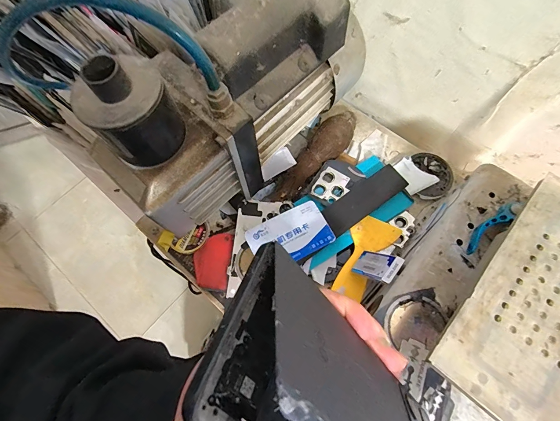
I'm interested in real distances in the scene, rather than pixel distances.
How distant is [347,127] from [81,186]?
1559 mm

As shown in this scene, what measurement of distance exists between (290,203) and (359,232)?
0.269ft

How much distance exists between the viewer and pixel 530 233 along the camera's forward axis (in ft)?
0.695

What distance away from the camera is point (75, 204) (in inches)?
58.75

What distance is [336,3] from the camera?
24.5cm

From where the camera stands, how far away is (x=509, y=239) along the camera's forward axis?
0.210 metres

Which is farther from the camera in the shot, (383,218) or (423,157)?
(423,157)

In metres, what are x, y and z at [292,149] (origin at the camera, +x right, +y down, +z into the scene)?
(0.016, -0.075, 0.374)

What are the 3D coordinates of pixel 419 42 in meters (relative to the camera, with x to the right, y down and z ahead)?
(0.163, -0.196, 0.355)

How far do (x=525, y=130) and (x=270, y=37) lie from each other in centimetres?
30.6

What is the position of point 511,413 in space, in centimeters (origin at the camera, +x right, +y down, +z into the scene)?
(13.3, 11.6, 17.4)

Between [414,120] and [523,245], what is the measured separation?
0.280 m

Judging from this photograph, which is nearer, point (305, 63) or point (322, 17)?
point (322, 17)

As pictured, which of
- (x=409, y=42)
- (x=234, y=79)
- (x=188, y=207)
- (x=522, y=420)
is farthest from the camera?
(x=409, y=42)

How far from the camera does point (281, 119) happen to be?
0.286 metres

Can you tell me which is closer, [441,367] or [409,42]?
[441,367]

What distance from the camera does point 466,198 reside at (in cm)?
28.1

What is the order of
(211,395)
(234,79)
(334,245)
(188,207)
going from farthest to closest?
(334,245) > (188,207) > (234,79) > (211,395)

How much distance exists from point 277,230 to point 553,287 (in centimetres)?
22.5

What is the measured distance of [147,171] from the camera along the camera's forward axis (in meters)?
0.226

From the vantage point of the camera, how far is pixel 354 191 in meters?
0.340

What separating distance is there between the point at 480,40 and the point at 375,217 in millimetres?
209

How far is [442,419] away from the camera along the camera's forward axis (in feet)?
0.717
